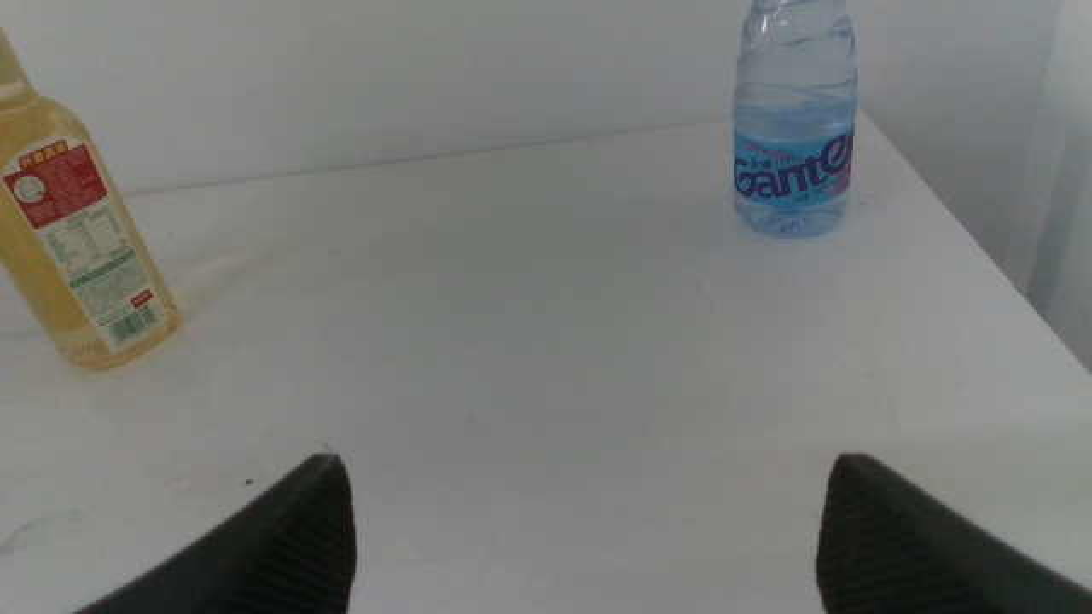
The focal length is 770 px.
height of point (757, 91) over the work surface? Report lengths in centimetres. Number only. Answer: 8.4
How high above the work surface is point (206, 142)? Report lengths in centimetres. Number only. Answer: 3.3
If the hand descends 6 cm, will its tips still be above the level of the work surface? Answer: Yes.
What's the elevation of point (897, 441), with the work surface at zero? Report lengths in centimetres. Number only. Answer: 0.0
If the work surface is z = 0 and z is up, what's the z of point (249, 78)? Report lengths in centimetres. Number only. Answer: 7.9
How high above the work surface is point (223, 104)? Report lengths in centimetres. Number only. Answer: 6.2
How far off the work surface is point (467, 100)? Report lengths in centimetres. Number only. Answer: 4.0
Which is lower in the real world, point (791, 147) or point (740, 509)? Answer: point (740, 509)
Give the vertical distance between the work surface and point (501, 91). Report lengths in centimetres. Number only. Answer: 4.3
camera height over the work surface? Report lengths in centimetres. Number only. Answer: 23.7
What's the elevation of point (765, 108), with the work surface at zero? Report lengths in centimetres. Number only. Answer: 7.6
